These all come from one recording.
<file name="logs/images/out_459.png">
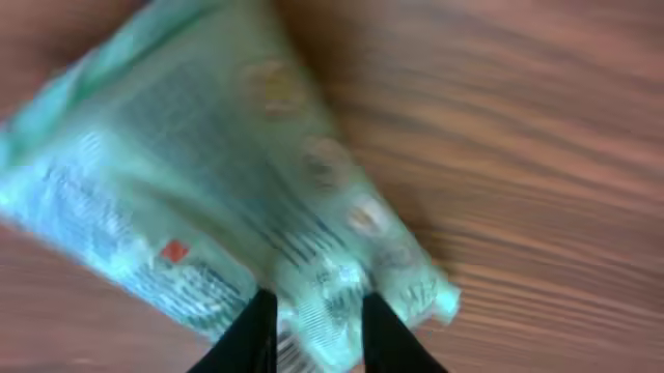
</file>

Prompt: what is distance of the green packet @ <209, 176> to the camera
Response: The camera is 87 mm from the green packet @ <209, 176>.

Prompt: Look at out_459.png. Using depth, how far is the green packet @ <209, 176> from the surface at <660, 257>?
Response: Somewhere around 165 mm.

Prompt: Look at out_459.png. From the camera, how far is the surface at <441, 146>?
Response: Close to 106 mm.

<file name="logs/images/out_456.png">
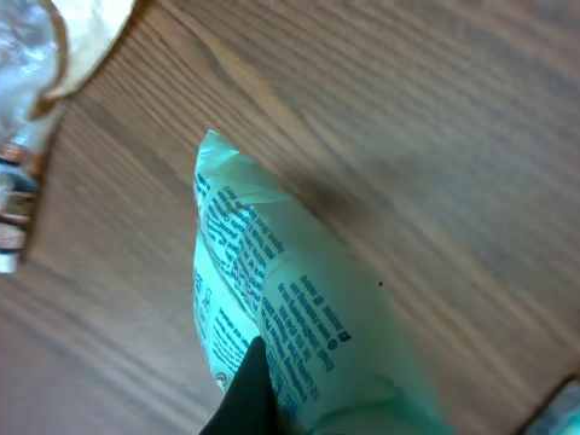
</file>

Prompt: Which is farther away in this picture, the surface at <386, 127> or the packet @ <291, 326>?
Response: The surface at <386, 127> is the more distant one.

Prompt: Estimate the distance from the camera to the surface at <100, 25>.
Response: About 218 mm from the camera.

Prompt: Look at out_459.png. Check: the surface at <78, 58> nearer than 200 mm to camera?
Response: yes

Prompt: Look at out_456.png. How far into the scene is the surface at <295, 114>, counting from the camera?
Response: I'd estimate 214 mm.

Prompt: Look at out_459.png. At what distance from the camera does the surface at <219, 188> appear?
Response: Roughly 89 mm from the viewpoint.

